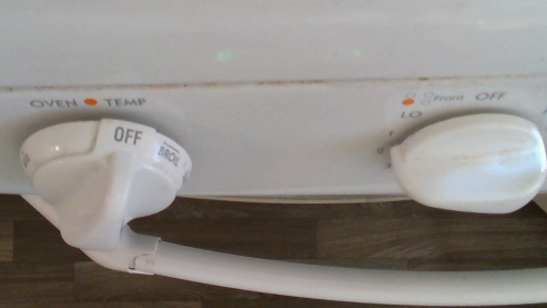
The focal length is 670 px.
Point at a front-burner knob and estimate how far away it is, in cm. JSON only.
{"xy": [470, 161], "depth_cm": 22.7}
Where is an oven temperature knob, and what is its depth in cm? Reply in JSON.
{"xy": [105, 169], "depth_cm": 21.4}
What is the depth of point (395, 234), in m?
1.18
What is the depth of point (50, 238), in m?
1.17
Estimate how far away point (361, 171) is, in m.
0.26
